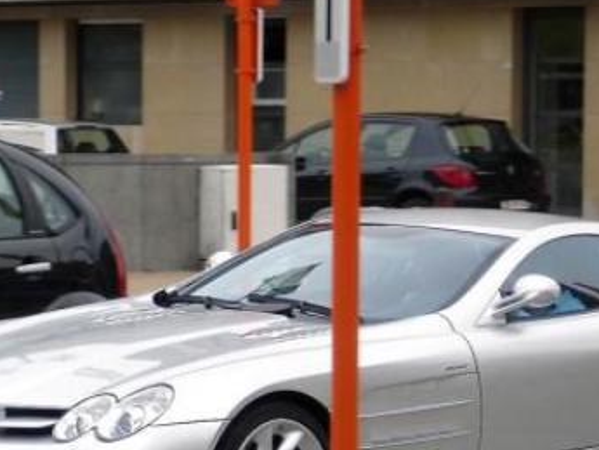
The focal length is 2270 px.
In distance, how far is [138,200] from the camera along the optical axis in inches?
865

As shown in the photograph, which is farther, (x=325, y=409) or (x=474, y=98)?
(x=474, y=98)

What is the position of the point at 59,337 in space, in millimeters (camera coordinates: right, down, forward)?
(-943, 444, 8955)

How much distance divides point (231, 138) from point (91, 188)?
1412 centimetres

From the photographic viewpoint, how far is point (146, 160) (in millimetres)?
21984

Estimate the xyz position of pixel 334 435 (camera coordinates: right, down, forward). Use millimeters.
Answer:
(94, 570, 6166)

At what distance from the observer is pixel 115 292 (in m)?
11.8

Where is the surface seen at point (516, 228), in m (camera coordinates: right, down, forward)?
(0.93, 0.01, 9.68)

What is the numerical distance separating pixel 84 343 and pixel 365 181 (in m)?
17.5

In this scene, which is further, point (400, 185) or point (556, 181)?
point (556, 181)

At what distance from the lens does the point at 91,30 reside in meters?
37.9

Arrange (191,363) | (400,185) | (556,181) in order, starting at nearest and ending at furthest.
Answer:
(191,363)
(400,185)
(556,181)

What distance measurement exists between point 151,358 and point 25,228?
330 cm

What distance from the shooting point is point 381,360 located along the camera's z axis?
28.5 ft

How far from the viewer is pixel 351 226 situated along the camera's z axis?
6112 mm

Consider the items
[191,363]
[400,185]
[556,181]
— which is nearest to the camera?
[191,363]

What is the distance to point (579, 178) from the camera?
3254 centimetres

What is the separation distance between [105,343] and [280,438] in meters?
0.84

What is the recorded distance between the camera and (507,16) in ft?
106

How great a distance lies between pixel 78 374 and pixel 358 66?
2.55 metres

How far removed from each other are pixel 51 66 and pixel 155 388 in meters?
29.9

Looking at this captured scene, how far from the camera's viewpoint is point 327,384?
8.49m

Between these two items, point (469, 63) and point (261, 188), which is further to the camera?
point (469, 63)
